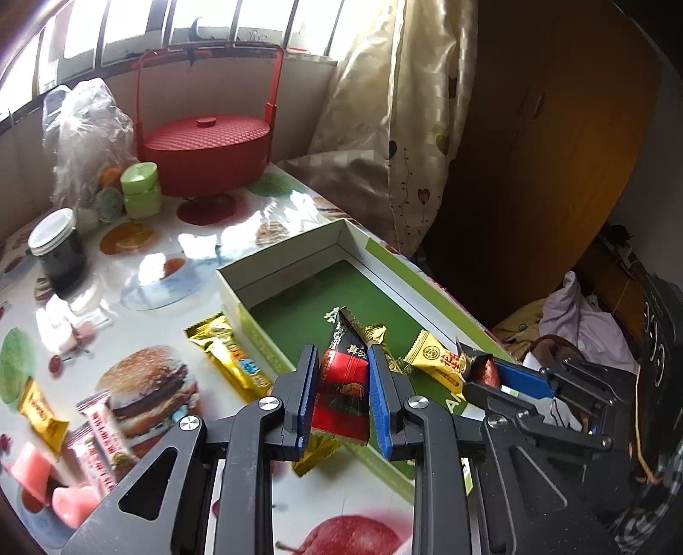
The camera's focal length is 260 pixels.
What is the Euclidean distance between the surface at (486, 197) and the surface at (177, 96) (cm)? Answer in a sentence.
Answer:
Going straight from the surface at (486, 197) to the surface at (177, 96) covers 88.7 cm.
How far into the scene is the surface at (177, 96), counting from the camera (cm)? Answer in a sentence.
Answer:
From the lens, the surface at (177, 96) is about 32.1 cm away.
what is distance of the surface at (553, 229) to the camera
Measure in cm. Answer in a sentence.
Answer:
The camera is separated from the surface at (553, 229) by 61.6 cm.
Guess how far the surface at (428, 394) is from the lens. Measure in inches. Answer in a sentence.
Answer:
The distance from the camera to the surface at (428, 394) is 7.7 in.
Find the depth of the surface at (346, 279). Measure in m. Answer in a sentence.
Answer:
The camera is separated from the surface at (346, 279) by 0.262 m.
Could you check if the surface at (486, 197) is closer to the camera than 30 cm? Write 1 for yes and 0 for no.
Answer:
0
